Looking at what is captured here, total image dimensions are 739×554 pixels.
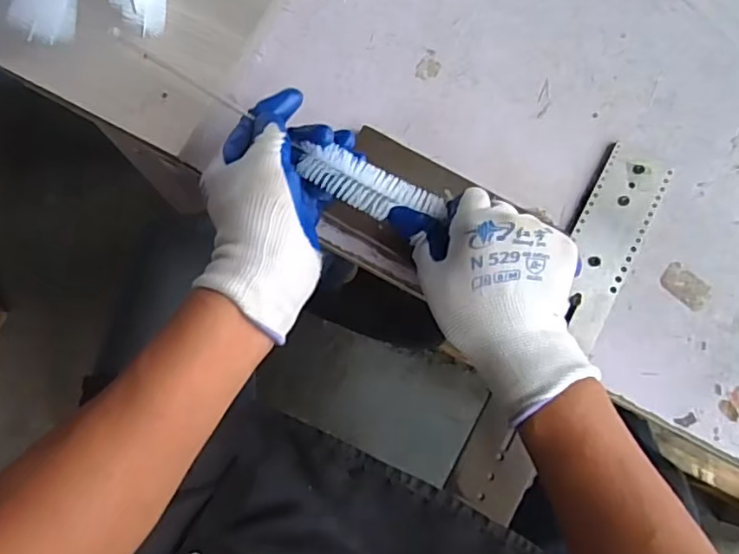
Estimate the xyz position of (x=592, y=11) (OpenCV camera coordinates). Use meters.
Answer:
(0.188, -0.226, 0.507)

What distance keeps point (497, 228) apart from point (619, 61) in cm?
23.6

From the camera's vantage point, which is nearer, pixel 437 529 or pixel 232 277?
pixel 232 277

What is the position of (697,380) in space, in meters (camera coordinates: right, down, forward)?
(0.239, 0.075, 0.458)

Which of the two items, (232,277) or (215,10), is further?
(215,10)

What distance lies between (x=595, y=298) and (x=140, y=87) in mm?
382

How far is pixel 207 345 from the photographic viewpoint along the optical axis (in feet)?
1.134

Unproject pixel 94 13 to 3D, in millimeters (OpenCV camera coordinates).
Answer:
(-213, -203, 437)

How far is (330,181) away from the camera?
41.6cm

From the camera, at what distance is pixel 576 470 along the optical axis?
13.79 inches

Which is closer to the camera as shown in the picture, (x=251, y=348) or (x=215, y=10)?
(x=251, y=348)

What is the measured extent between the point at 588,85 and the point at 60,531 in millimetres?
484

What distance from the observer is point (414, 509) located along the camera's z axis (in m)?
0.551

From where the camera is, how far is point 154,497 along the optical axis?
0.347m

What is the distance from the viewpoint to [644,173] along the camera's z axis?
0.477 metres

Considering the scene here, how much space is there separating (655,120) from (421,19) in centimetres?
20.8

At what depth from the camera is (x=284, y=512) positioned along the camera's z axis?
1.682 ft

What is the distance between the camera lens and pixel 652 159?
48.2 cm

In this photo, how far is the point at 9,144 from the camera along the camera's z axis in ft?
3.803

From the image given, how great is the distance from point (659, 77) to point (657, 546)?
361 mm

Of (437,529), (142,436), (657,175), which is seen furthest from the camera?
(437,529)

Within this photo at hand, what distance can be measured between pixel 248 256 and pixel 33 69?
0.858ft

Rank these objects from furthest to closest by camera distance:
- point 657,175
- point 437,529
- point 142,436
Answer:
point 437,529
point 657,175
point 142,436
